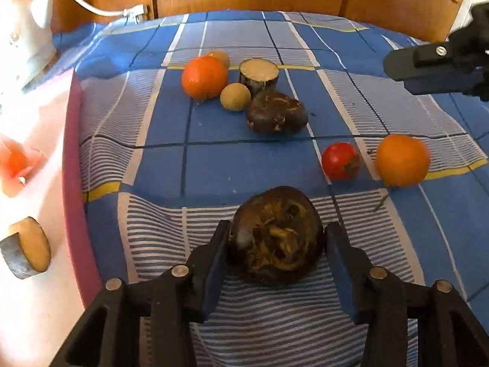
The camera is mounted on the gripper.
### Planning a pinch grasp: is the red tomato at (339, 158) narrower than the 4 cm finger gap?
Yes

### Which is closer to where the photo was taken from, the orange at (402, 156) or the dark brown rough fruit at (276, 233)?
The dark brown rough fruit

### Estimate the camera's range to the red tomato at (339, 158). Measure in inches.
5.5 in

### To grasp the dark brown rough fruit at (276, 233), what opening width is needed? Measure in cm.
4.6 cm

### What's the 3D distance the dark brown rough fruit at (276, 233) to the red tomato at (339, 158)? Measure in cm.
6.5 cm

